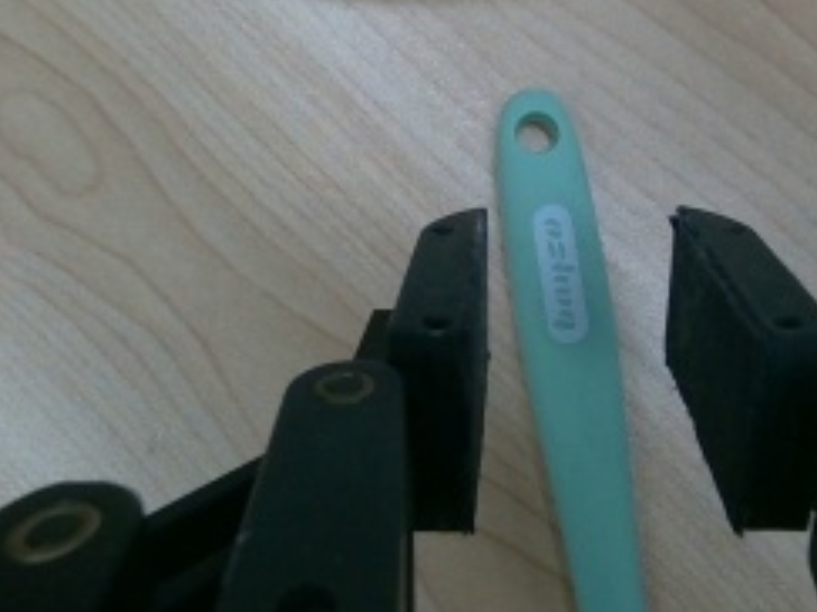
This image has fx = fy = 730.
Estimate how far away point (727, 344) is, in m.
0.081
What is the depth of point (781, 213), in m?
0.144
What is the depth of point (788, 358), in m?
0.073
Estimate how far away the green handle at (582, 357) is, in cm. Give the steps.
Real span ≈ 1.7 cm
Opposite edges: (524, 368), (617, 352)
Span in pixels = sqrt((617 - 524)^2 + (368 - 352)^2) = 94 px
Distance from the camera = focal length * real span / span in pixels = 730 * 1.7 / 94 = 13.2 cm
